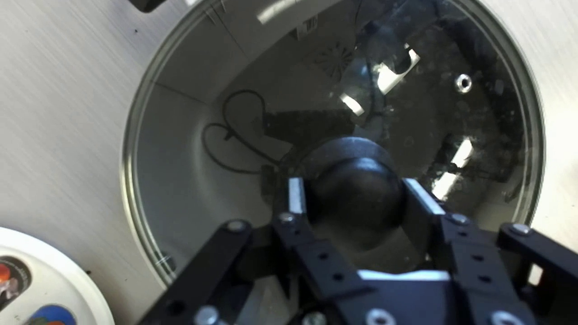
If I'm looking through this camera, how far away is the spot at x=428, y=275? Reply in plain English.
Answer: Looking through the camera, the spot at x=428, y=275 is about 10.0 cm away.
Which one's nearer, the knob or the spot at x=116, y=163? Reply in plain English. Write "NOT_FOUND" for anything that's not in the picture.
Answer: Checking the knob against the spot at x=116, y=163, the one with less depth is the knob.
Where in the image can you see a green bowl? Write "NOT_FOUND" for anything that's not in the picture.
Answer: NOT_FOUND
